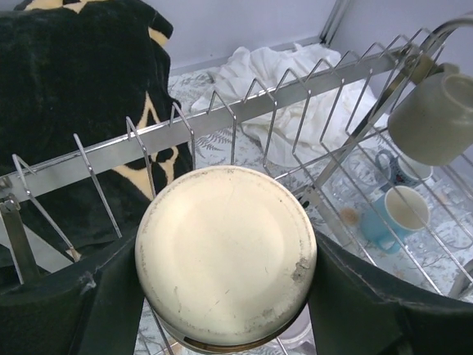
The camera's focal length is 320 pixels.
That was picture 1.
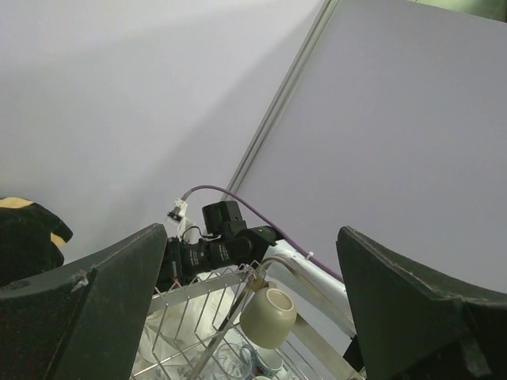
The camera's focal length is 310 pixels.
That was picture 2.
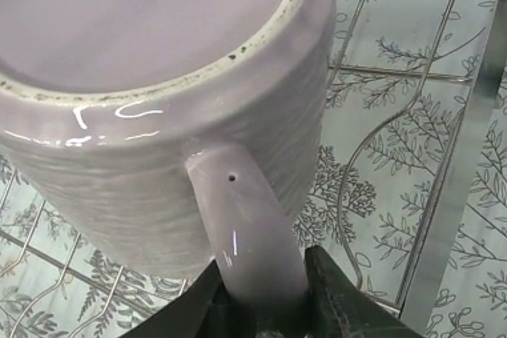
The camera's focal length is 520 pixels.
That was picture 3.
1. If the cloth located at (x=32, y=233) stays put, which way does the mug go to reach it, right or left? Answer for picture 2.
left
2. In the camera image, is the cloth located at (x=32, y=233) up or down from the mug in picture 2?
up
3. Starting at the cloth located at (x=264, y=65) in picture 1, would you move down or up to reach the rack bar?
down
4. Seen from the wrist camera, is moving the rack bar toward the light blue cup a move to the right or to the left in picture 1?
right
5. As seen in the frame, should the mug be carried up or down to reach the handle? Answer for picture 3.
down
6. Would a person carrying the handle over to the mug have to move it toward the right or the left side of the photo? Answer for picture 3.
left
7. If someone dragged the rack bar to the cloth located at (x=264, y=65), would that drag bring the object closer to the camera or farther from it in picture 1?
farther
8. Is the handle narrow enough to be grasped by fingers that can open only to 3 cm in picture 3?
yep
